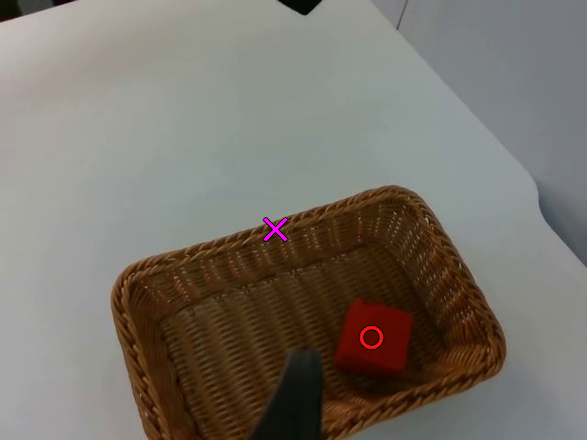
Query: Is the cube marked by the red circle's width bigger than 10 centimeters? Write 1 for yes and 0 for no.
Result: 0
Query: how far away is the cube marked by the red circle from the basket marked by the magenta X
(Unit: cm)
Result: about 12.3 centimeters
